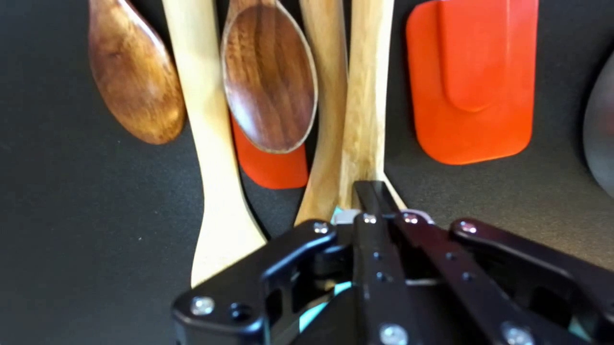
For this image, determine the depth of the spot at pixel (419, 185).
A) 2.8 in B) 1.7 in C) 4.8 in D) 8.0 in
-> D
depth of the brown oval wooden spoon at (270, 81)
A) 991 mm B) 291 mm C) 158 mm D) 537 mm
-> C
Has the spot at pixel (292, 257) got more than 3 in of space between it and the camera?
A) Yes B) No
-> A
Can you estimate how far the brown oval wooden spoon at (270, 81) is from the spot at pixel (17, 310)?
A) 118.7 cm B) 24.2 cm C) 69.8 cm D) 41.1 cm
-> B
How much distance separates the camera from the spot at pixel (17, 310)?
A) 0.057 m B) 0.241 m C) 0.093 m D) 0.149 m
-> B
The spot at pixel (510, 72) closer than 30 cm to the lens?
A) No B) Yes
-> B
